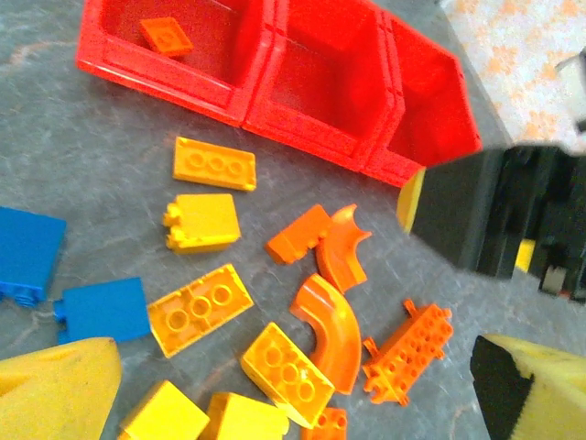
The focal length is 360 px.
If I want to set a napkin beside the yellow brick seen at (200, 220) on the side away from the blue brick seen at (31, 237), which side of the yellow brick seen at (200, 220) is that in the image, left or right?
right
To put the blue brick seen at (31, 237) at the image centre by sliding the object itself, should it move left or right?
right
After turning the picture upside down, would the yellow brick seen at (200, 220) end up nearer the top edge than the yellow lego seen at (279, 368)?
no
